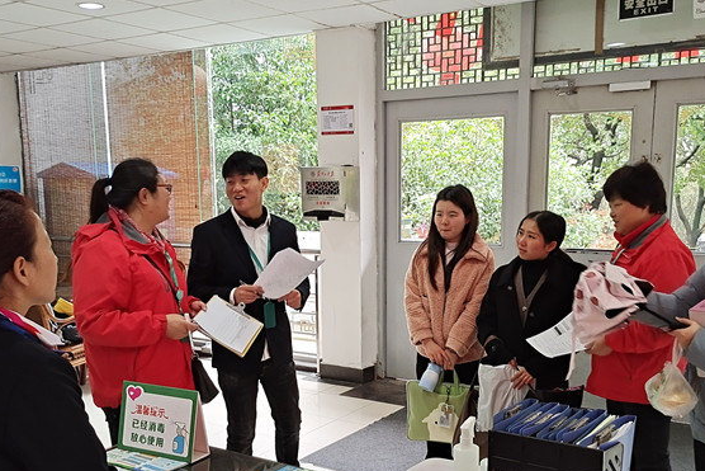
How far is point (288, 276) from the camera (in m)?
2.700
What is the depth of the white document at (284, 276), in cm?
272.0
